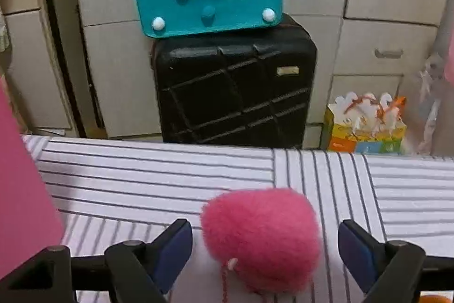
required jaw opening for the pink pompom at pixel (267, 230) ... 6 cm
